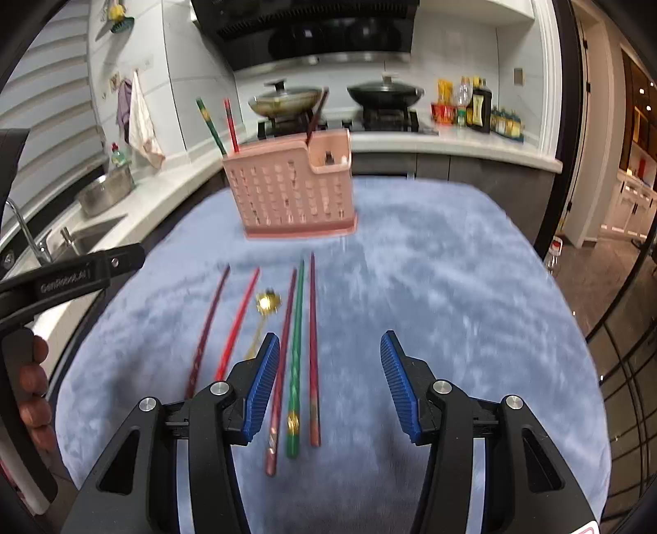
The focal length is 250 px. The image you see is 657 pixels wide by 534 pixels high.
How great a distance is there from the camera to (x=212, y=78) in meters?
0.800

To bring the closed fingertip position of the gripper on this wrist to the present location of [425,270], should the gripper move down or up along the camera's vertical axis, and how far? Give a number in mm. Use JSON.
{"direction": "up", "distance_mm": 43}

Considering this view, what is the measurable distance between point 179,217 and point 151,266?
0.854 feet

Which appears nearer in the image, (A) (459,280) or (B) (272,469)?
(B) (272,469)

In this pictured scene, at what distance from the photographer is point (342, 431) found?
173 millimetres

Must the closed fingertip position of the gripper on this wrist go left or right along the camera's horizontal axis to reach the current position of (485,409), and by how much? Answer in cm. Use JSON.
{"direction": "right", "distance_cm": 5.3}

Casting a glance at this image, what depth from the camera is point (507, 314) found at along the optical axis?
0.730 feet

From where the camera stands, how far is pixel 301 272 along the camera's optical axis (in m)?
0.316

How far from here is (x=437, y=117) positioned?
953 millimetres

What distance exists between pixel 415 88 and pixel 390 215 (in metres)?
0.805

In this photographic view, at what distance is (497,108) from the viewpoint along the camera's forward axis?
0.878 meters

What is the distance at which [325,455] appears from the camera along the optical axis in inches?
6.23

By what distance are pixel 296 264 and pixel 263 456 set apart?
0.234 metres

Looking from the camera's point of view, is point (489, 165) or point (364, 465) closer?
point (364, 465)

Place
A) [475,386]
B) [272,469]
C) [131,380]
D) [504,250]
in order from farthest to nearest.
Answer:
[504,250] > [131,380] > [475,386] > [272,469]

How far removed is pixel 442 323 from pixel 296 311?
0.152 metres

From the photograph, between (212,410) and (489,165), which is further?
(489,165)

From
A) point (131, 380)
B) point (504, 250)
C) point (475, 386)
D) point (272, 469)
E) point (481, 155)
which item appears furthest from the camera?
point (481, 155)

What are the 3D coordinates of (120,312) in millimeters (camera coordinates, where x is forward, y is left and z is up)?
(298, 331, -57)

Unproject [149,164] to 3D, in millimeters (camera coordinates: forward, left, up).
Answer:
(772, 740, 459)

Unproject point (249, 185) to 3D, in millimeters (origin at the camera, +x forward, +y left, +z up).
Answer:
(340, 116, 131)

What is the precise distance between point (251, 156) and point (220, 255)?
0.161 m

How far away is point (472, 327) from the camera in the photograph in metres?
0.222

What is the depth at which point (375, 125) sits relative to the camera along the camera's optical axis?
0.852 m

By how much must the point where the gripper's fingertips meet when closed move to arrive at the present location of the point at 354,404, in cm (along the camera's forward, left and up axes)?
(5.9, -1.9, -6.8)

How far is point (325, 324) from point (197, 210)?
0.480 m

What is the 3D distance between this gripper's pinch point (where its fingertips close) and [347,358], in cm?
10.2
